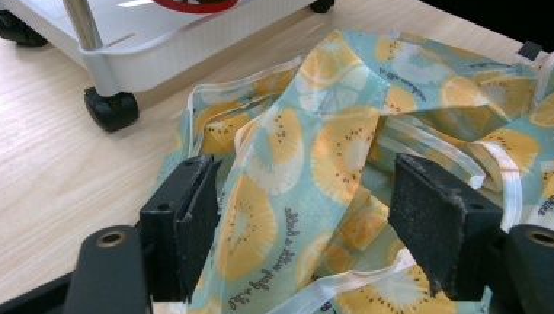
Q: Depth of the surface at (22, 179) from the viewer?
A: 216 mm.
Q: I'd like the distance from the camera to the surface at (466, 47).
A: 400 mm.
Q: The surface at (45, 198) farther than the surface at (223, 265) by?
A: 75 mm.
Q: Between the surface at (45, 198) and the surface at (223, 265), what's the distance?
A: 152 mm.
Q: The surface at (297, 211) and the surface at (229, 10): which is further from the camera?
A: The surface at (229, 10).
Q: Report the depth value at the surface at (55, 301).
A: 61 mm.
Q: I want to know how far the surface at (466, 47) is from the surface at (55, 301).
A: 474 mm.
